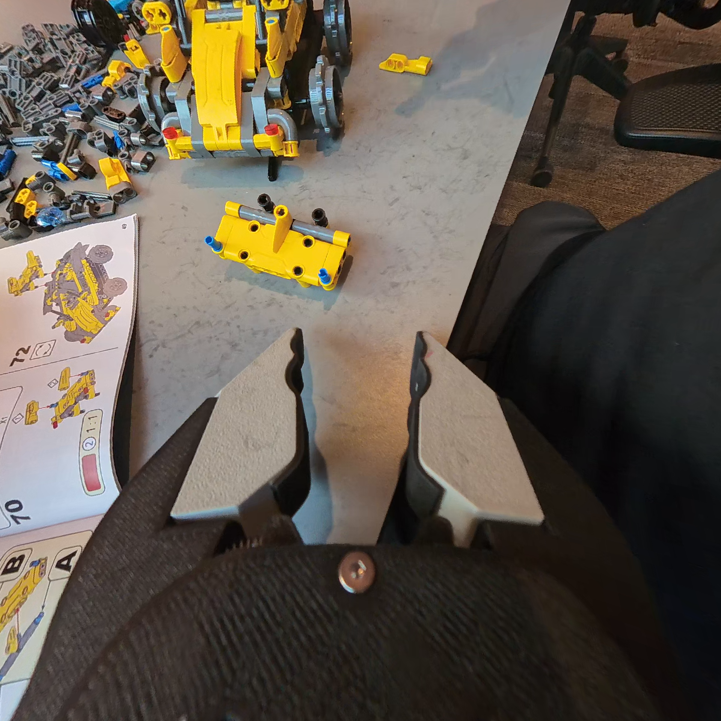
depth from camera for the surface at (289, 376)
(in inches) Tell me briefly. Seen from the camera, the surface at (289, 376) lies at a depth of 4.0 in.
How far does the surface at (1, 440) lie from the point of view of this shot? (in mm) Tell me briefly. The estimated depth of the surface at (1, 440) from the camera is 142 mm.
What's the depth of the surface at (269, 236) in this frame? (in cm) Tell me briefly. The surface at (269, 236) has a depth from the camera of 16.4 cm.
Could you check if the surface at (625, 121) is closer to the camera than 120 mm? No
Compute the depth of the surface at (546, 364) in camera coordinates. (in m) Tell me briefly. From the viewpoint of this photo, the surface at (546, 364) is 0.168 m away.
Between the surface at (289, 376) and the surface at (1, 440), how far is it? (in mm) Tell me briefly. Straight-line distance, the surface at (1, 440) to the surface at (289, 376): 154 mm.
